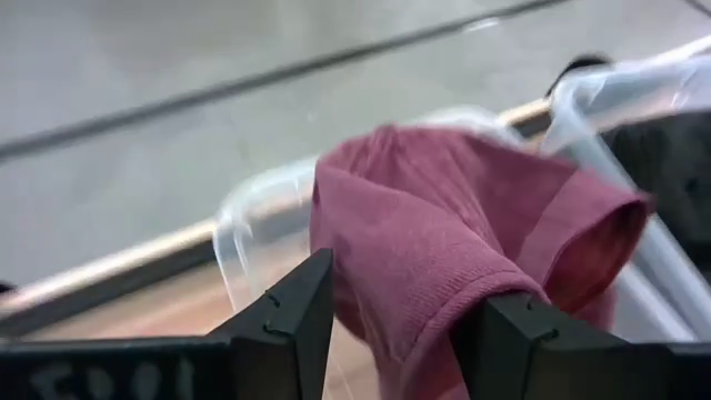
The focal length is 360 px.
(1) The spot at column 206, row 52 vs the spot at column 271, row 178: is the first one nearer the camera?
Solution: no
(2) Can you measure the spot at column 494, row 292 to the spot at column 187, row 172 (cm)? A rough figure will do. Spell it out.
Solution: one hundred forty-five centimetres
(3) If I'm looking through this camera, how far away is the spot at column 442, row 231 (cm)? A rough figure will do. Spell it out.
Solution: nine centimetres
